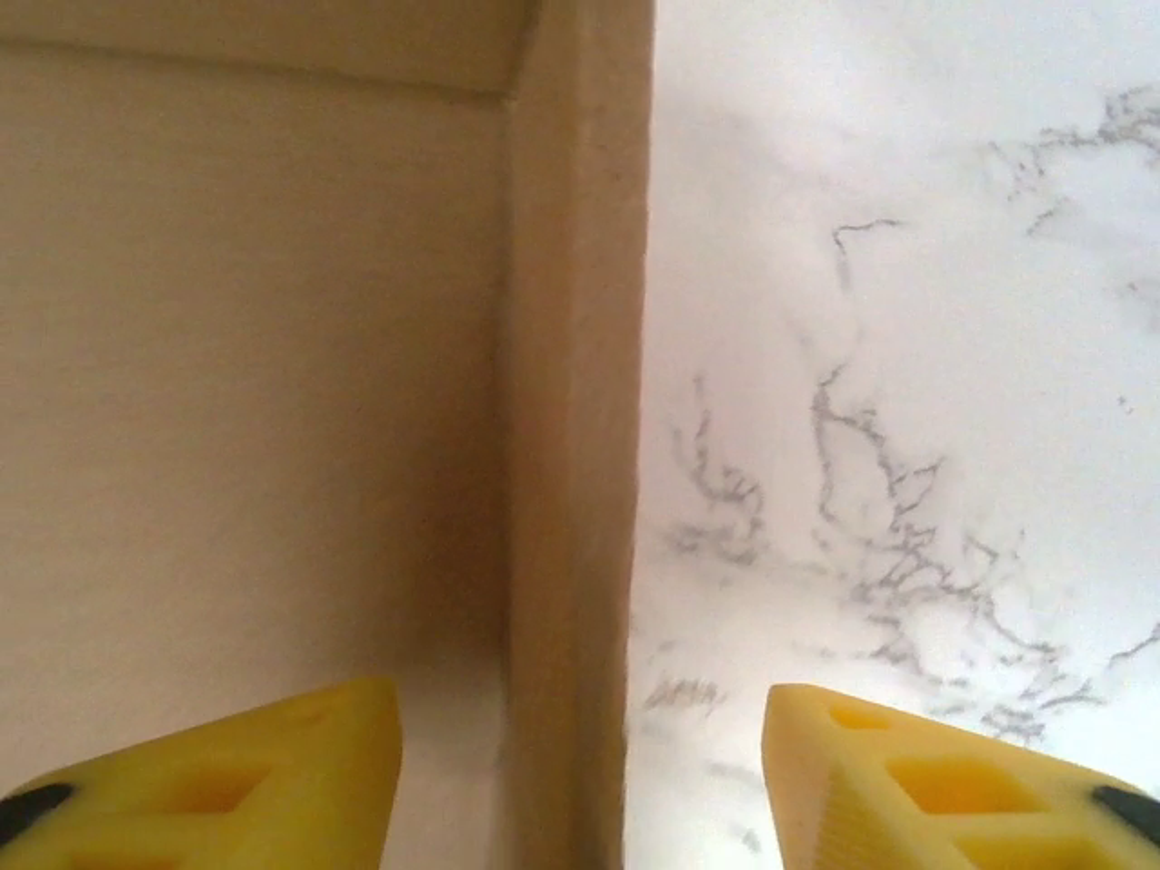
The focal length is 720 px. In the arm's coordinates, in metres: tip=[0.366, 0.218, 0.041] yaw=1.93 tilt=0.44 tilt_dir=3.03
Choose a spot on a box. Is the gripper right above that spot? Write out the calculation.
Box: pixel (323, 254)
Going straight down, the gripper lands at: (584, 716)
Offset right in the picture ≈ -0.036 m
Offset up in the picture ≈ 0.065 m
Picture right, in the arm's axes = (cos(yaw), sin(yaw)) = (cos(1.93), sin(1.93)) = (-0.352, 0.936)
Picture up, in the arm's axes = (-sin(yaw), cos(yaw)) = (-0.936, -0.352)
Move = offset right × picture right + offset up × picture up = -0.036 × (-0.352, 0.936) + 0.065 × (-0.936, -0.352) = (-0.048, -0.057) m
Goal = tip + move = (0.366, 0.218) + (-0.048, -0.057) = (0.318, 0.161) m
Length of the move = √((-0.048)² + (-0.057)²) = 0.075 m
Lined up (within 0.02 m)? 0.075 ≥ 0.02, so no
